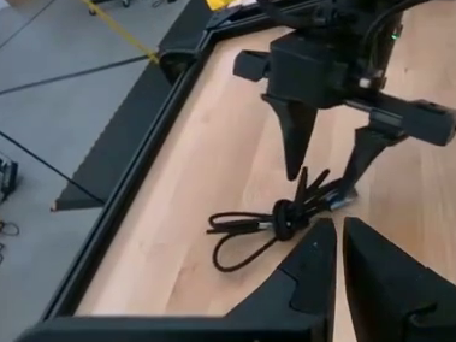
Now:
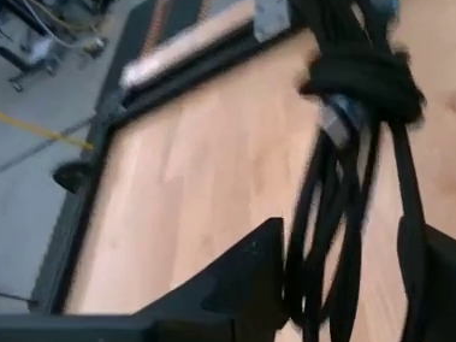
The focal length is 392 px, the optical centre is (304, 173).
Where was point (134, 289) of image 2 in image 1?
[221, 152]
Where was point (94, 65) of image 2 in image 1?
[167, 7]
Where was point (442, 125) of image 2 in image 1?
out of view
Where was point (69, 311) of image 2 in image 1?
[159, 159]
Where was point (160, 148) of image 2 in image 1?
hidden
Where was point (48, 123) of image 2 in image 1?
[112, 48]
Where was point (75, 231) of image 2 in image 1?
[173, 104]
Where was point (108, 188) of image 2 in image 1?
[205, 80]
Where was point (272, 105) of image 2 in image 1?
hidden
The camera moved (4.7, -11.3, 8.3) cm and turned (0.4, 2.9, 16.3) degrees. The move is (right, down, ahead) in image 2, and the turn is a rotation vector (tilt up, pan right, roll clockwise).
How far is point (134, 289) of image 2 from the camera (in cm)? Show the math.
Same point in image 1: (221, 152)
Lens distortion: small
Corrected for the turn = (221, 152) rotated by (-0.4, -2.9, -16.3) degrees = (198, 182)
Disparity in y = 182 − 289 = -107 px
Pixels from centre = 182 − 173 = 9 px
Depth = (focal length × move down − pixels from centre × move ahead) ÷ disparity = (392 × (-11.3) − 9 × 8.3) ÷ (-107) = (-4429.6 − 74.7) ÷ (-107) = -4504.3 ÷ (-107) = 42.1 cm
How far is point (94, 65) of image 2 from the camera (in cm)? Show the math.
Same point in image 1: (167, 7)
Lens distortion: small
Corrected for the turn = (167, 7) rotated by (-0.4, -2.9, -16.3) degrees = (103, 55)
Disparity in y = 55 − 65 = -10 px
Pixels from centre = 55 − 173 = -118 px
Depth = (focal length × move down − pixels from centre × move ahead) ÷ disparity = (392 × (-11.3) − (-118) × 8.3) ÷ (-10) = (-4429.6 − (-979.4)) ÷ (-10) = -3450.2 ÷ (-10) = 345.0 cm
